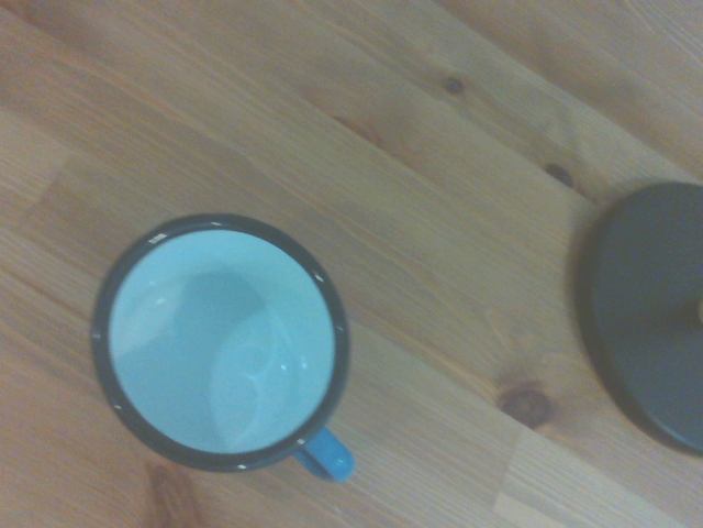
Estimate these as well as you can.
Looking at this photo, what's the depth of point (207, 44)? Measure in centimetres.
33.8 centimetres
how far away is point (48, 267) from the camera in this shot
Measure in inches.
11.6 inches
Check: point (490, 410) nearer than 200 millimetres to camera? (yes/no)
no
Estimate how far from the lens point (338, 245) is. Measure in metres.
0.333 metres
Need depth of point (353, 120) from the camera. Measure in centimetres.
35.1 centimetres
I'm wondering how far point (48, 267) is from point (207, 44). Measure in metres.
0.135 metres
